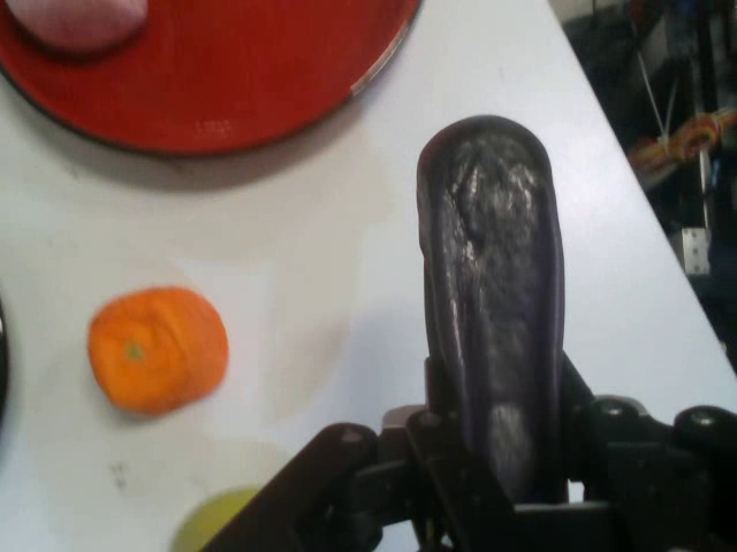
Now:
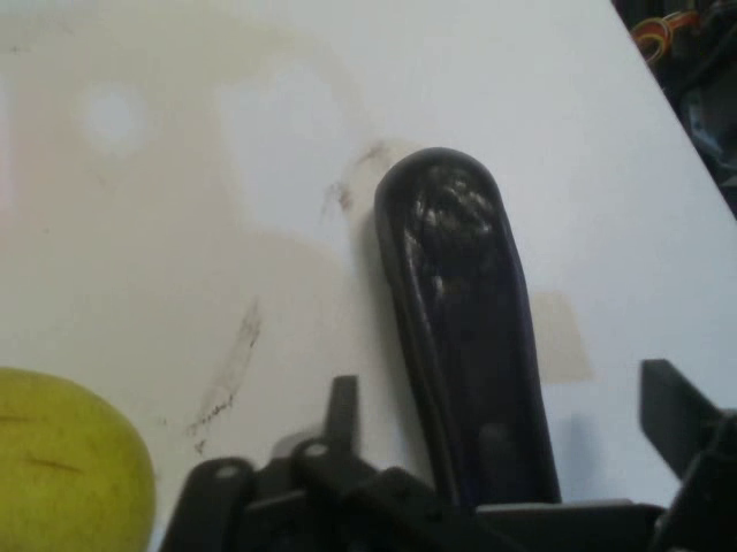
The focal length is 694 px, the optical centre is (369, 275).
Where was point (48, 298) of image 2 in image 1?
[265, 425]
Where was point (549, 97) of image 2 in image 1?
[600, 281]
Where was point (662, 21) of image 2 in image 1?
[713, 115]
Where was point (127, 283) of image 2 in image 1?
[313, 415]
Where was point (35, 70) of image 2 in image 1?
[249, 268]
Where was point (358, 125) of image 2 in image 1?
hidden
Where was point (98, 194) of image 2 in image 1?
[293, 355]
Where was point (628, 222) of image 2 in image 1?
[654, 375]
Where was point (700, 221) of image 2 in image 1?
[707, 374]
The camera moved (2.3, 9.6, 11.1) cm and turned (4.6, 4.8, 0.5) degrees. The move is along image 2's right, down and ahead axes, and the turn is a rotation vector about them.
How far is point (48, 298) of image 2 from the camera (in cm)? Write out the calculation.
Same point in image 1: (265, 425)
Lens distortion: small
Without the rotation = (265, 425) rotated by (-4.6, -4.8, -0.5) degrees = (203, 489)
Shift in y = 489 - 298 = 191 px
Pixels from centre = 489 - 275 = 214 px
Depth = (focal length · move down - pixels from centre · move ahead) / shift = (694 · 9.6 - 214 · 11.1) / 191 = (6662.4 - 2375.4) / 191 = 4287 / 191 = 22.4 cm
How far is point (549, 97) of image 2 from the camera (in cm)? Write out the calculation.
Same point in image 1: (600, 281)
Lens distortion: small
Without the rotation = (600, 281) rotated by (-4.6, -4.8, -0.5) degrees = (538, 334)
Shift in y = 334 - 97 = 237 px
Pixels from centre = 334 - 275 = 59 px
Depth = (focal length · move down - pixels from centre · move ahead) / shift = (694 · 9.6 - 59 · 11.1) / 237 = (6662.4 - 654.9) / 237 = 6007.5 / 237 = 25.3 cm
